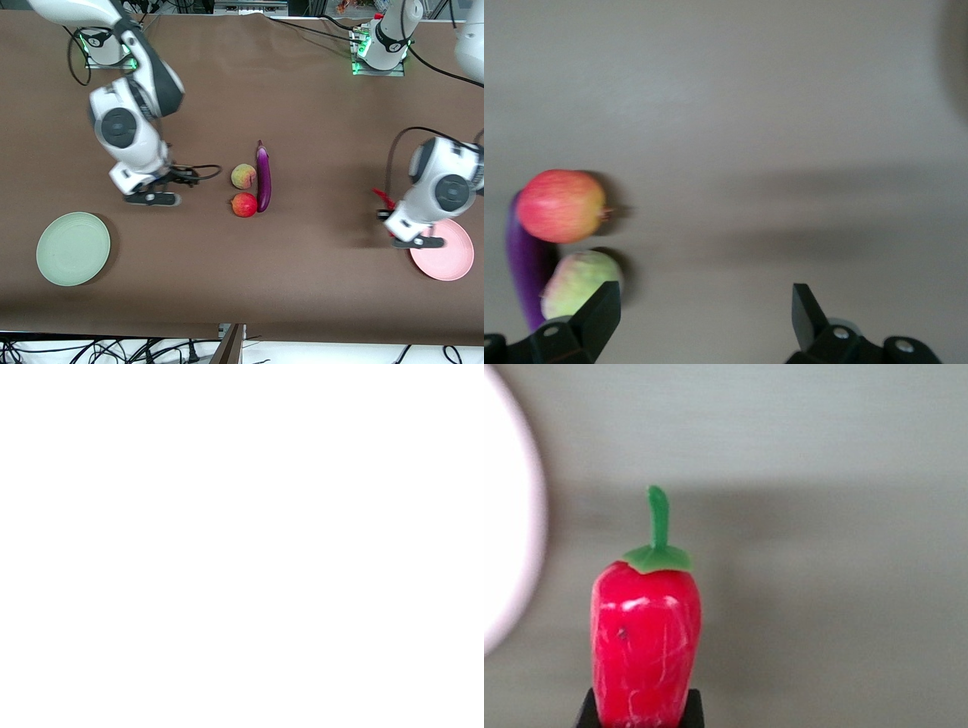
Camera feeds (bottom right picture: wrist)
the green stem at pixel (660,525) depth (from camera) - 153 millimeters.
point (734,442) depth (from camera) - 237 millimeters.
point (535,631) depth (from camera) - 258 millimeters.
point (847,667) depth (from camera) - 258 millimeters.
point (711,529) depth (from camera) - 246 millimeters.
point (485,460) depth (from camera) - 230 millimeters.
